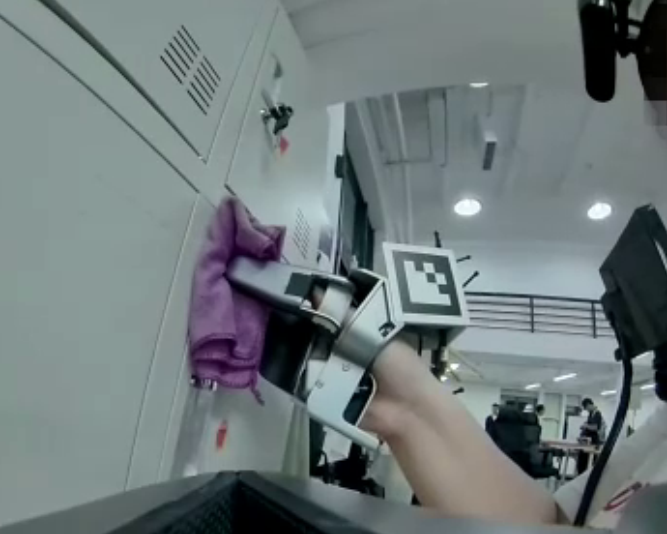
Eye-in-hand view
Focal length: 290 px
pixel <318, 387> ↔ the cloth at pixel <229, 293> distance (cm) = 10.4
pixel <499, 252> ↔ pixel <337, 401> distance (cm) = 692.0
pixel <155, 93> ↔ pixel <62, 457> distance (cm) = 25.5
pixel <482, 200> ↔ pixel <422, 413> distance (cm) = 623.6
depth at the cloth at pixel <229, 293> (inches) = 8.9
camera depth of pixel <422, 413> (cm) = 21.2
